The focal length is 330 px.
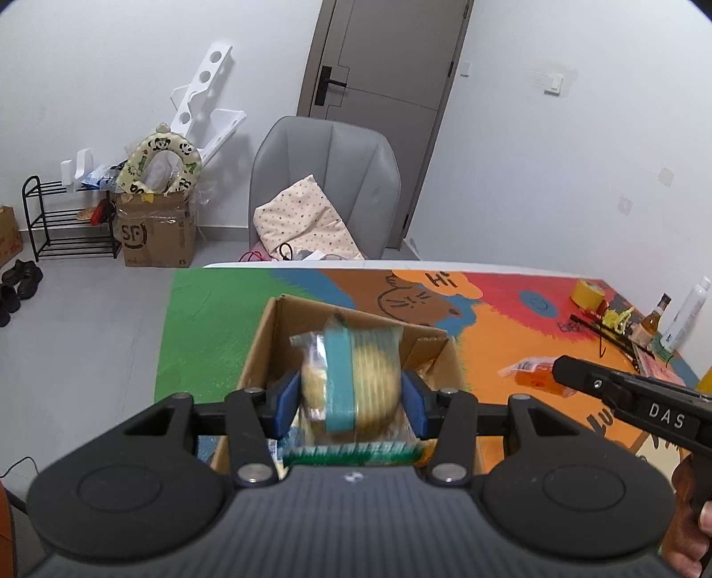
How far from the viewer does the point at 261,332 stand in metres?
0.229

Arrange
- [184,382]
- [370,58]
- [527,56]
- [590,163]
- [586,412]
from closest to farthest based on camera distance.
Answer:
[184,382]
[586,412]
[590,163]
[527,56]
[370,58]

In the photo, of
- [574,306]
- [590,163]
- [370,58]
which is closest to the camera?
[574,306]

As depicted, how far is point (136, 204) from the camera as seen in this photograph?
1.306 meters

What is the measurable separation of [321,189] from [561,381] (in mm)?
980

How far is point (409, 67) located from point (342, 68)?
1.328 ft

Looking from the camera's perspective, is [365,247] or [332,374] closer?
[332,374]

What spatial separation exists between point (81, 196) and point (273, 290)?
185.4 centimetres

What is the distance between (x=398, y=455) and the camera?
119mm

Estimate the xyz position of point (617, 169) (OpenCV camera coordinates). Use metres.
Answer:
(0.924, -0.449, 0.816)

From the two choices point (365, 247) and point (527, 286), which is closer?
point (527, 286)

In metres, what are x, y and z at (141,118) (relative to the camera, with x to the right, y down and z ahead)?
(-1.124, -0.956, 1.309)

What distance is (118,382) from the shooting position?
0.977 meters

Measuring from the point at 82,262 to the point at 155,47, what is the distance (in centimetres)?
126.0

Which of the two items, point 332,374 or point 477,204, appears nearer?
point 332,374

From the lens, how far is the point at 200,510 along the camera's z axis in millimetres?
45

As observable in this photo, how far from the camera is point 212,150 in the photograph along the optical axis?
1388 millimetres

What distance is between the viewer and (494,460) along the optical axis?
0.937ft

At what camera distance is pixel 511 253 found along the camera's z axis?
53.55 inches

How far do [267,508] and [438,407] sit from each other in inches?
2.98

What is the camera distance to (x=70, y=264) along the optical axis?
1.394 metres

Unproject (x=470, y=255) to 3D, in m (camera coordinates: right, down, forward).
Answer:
(0.612, -0.222, 1.640)

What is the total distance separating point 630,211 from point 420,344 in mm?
1064
